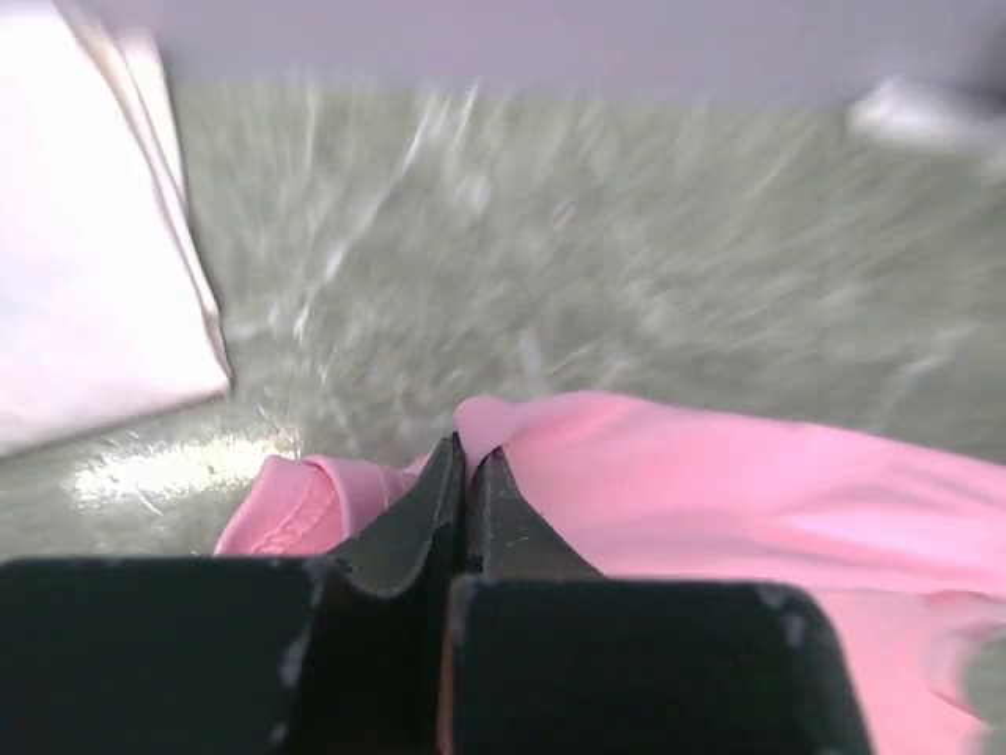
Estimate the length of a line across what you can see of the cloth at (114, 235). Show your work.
Real size ≈ 20.6 cm
Opposite edges: (114, 41), (114, 422)
Apparent size = 422 - 41 = 381 px
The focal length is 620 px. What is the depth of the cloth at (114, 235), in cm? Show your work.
Distance from the camera = focal length * real size / apparent size = 620 * 20.6 / 381 = 33.5 cm
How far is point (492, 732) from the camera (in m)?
0.029
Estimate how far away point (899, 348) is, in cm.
49.9
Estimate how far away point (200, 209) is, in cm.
35.5
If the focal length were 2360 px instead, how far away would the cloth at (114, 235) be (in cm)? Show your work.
Distance from the camera = focal length * real size / apparent size = 2360 * 20.6 / 381 = 127.6 cm
